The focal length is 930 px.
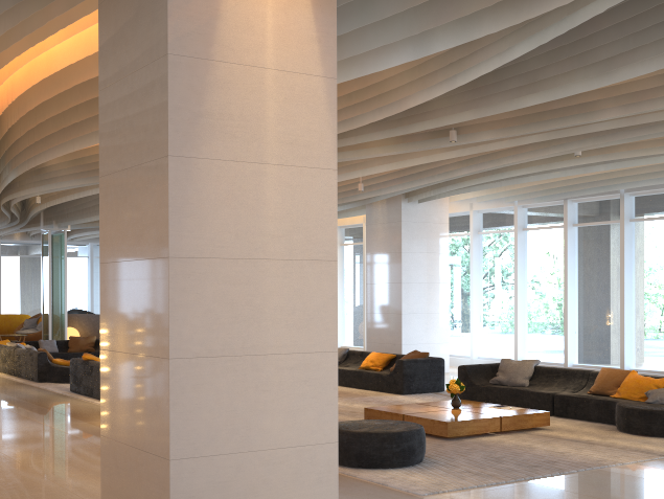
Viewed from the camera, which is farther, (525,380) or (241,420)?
(525,380)

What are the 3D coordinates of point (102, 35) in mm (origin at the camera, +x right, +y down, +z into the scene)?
(-1643, -1534, 6744)

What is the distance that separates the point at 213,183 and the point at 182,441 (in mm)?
1632

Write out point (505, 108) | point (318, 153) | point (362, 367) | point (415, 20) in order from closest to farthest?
point (318, 153)
point (415, 20)
point (505, 108)
point (362, 367)

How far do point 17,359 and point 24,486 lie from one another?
36.4 feet

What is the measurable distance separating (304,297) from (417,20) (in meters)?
2.32

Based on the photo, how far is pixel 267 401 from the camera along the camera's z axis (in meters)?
6.04

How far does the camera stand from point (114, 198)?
256 inches

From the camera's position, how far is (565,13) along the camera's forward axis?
661 cm

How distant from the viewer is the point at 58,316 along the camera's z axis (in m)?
25.3

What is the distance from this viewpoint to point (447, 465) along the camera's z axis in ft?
28.7

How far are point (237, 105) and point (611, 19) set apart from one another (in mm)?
3464

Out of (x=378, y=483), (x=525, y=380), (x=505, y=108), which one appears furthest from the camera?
(x=525, y=380)

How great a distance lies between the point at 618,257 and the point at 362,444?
34.5ft

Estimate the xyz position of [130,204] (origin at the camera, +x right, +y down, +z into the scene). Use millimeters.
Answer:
(-1357, -300, 6257)

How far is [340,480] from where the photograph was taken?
8090 millimetres

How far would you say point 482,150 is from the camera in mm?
12236

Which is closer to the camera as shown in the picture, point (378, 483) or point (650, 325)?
point (378, 483)

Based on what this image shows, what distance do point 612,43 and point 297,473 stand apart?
4.58 metres

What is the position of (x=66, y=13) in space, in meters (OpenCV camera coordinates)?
(-2.25, -2.00, 7.97)

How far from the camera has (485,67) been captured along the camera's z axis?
26.0ft

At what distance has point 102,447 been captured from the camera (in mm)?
6636
